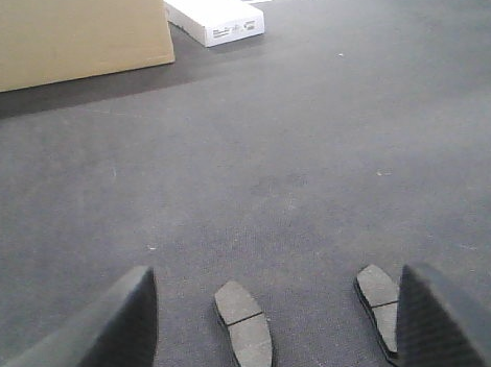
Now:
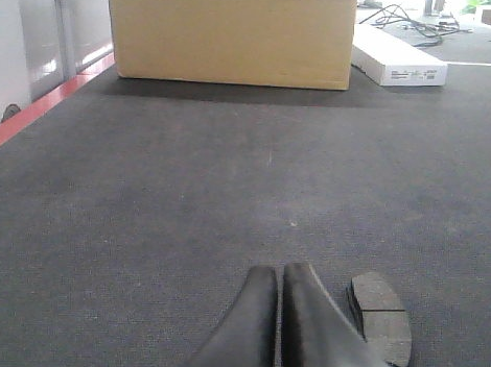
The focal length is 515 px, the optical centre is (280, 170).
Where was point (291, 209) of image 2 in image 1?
[147, 229]
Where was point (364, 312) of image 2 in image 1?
[229, 327]
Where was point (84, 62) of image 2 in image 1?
out of view
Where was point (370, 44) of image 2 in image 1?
[185, 0]
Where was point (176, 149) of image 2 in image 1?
[12, 190]
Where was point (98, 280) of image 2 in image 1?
out of view
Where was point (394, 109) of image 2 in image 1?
[223, 76]
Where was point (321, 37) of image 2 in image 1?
[131, 15]
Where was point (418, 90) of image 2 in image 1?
[242, 44]
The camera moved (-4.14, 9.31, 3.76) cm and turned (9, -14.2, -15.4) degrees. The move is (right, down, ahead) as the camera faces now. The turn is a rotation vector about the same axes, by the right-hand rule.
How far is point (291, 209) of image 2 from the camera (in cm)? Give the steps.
Match in image 1: (147, 229)
Lens distortion: small
Corrected for the turn = (147, 229) rotated by (-9, 14.2, 15.4) degrees = (253, 288)
Shift in y = 288 - 209 = 79 px
Pixels from centre = 288 - 170 = 118 px
Depth = (focal length · move down - pixels from centre · move ahead) / shift = (515 · 9.31 - 118 · 3.76) / 79 = (4794.65 - 443.68) / 79 = 4350.97 / 79 = 55.1 cm
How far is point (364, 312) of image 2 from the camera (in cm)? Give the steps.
Match in image 1: (229, 327)
Lens distortion: small
Corrected for the turn = (229, 327) rotated by (-9, 14.2, 15.4) degrees = (303, 416)
Shift in y = 416 - 312 = 104 px
Pixels from centre = 416 - 170 = 246 px
Depth = (focal length · move down - pixels from centre · move ahead) / shift = (515 · 9.31 - 246 · 3.76) / 104 = (4794.65 - 924.96) / 104 = 3869.69 / 104 = 37.2 cm
